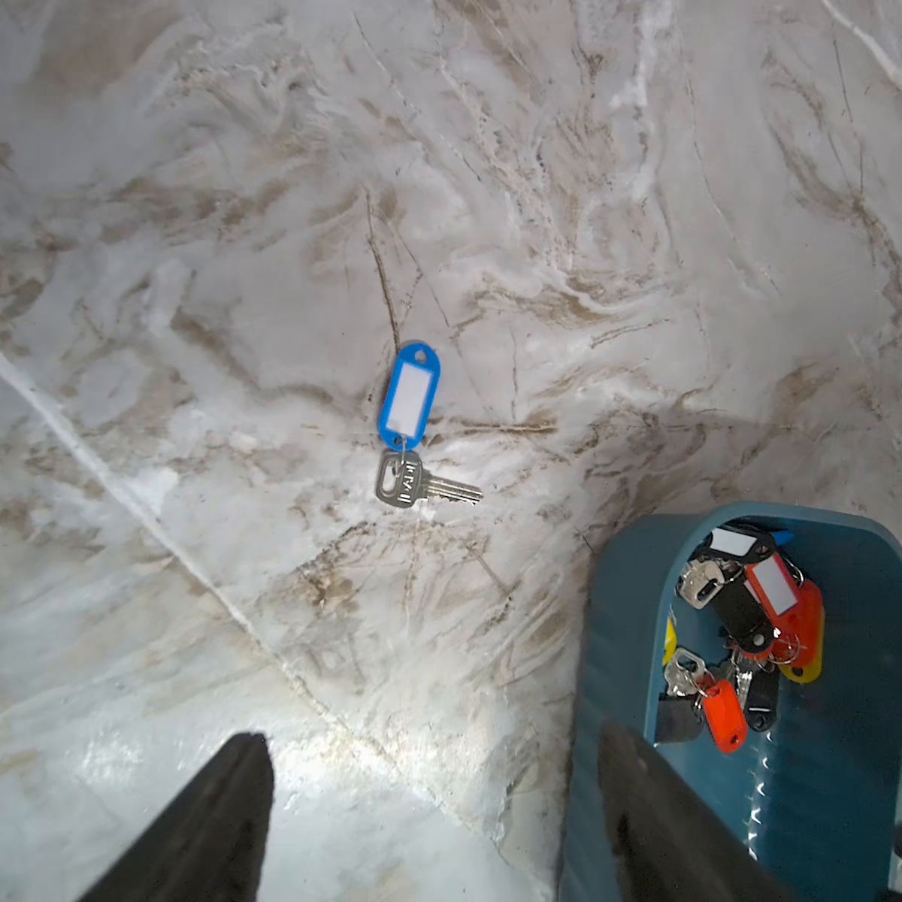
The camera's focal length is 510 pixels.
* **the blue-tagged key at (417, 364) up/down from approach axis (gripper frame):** 0.02 m up
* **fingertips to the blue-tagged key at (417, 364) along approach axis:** 0.16 m
